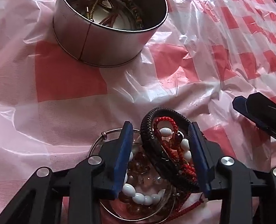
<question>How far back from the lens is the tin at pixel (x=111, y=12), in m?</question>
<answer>0.152 meters</answer>
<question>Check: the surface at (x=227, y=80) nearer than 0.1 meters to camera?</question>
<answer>No</answer>
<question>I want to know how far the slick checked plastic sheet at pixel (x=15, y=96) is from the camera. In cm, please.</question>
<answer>10.8 centimeters</answer>
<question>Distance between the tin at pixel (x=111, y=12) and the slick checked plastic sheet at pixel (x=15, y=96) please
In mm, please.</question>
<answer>115 millimeters</answer>
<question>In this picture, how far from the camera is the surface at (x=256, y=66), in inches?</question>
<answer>11.9 inches</answer>
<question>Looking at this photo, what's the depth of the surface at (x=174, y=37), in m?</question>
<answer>0.197 meters</answer>
